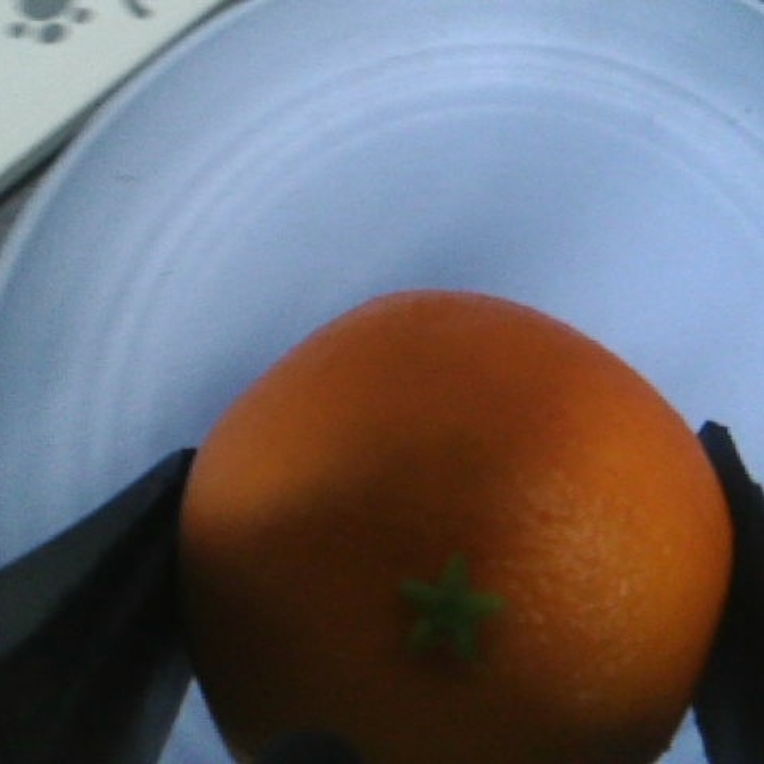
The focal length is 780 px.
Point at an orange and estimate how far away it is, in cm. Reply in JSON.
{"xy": [449, 452], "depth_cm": 8.2}
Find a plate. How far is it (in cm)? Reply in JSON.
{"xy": [675, 175], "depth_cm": 20.7}
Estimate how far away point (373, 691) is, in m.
0.077
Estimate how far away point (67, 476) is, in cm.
16.7
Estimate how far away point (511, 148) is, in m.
0.207
